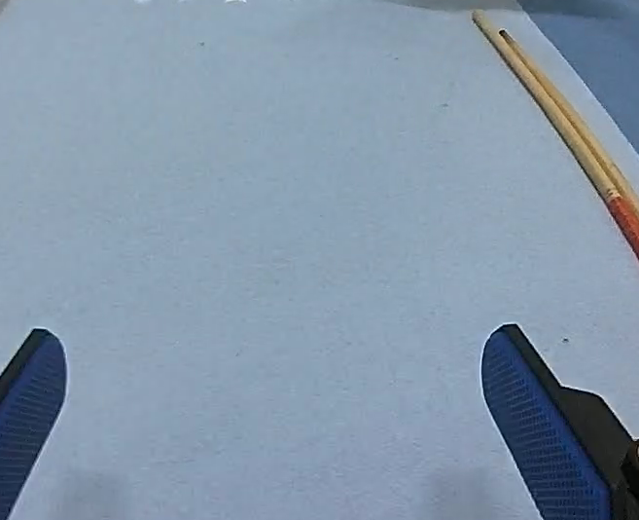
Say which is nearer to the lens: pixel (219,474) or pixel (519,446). Of pixel (219,474) and pixel (519,446), the lower depth value goes to pixel (519,446).
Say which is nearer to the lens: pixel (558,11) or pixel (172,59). Of pixel (558,11) and pixel (172,59), the lower depth value goes to pixel (172,59).
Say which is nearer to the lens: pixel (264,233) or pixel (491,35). Of pixel (264,233) and pixel (491,35), the lower depth value goes to pixel (264,233).
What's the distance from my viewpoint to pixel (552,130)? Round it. The photo places pixel (552,130) at a depth of 25 cm.
